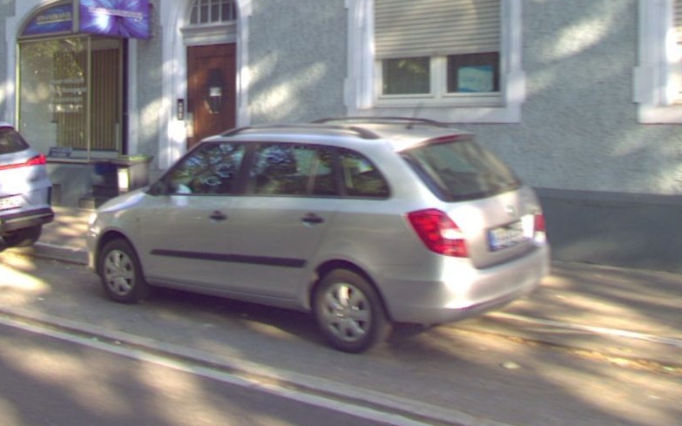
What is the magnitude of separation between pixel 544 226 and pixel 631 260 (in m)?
2.82

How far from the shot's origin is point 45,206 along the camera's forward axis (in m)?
9.57

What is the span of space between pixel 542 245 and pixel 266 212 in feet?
6.45

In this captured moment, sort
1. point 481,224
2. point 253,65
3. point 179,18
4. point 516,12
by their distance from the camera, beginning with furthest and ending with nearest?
point 179,18, point 253,65, point 516,12, point 481,224

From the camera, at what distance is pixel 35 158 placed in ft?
31.4

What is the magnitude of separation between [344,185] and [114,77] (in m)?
9.48

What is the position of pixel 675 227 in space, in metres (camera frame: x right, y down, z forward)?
(3.13, 0.11, 8.68)

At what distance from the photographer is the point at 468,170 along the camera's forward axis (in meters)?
5.99

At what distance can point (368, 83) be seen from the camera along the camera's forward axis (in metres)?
10.7

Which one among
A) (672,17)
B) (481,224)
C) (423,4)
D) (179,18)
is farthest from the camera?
(179,18)

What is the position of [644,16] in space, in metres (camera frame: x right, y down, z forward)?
(2.94, -1.88, 8.70)

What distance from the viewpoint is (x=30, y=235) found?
9.99 m

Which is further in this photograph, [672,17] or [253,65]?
[253,65]

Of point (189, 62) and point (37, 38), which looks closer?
point (189, 62)

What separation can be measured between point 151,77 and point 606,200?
6.86 metres

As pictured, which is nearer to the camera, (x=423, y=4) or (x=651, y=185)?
(x=651, y=185)

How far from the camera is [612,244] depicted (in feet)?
29.7

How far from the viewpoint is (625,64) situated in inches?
348

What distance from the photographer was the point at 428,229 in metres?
5.58

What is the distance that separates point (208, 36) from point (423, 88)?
340 cm

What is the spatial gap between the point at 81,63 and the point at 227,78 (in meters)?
4.09

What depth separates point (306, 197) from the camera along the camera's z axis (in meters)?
6.17

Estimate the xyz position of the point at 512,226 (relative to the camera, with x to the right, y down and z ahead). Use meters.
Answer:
(1.14, 0.08, 6.07)
